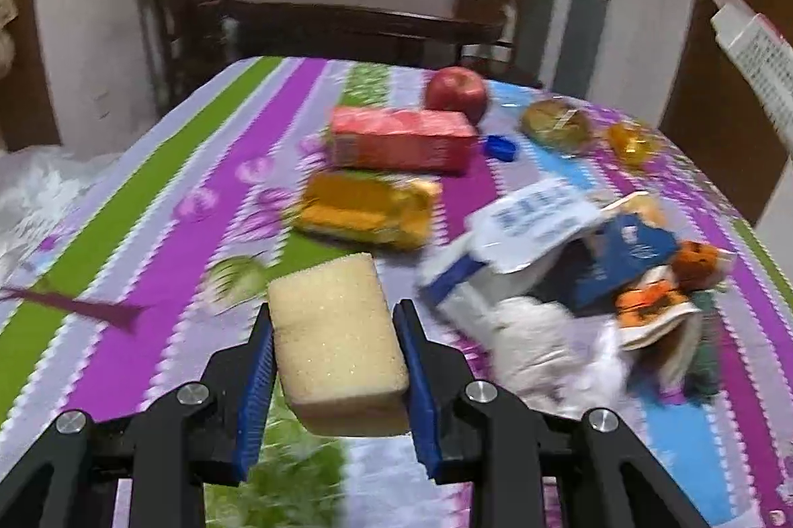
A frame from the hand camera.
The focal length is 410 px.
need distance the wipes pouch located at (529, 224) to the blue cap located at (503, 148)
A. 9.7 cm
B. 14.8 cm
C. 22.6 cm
C

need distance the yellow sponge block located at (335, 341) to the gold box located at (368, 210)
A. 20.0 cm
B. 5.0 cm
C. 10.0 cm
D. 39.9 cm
A

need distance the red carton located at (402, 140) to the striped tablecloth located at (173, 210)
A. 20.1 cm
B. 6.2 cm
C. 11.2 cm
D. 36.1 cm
A

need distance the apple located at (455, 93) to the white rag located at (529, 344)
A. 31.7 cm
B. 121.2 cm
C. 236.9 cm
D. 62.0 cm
A

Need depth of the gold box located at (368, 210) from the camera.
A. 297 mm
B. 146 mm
A

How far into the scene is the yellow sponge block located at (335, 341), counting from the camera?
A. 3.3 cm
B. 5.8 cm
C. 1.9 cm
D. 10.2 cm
D

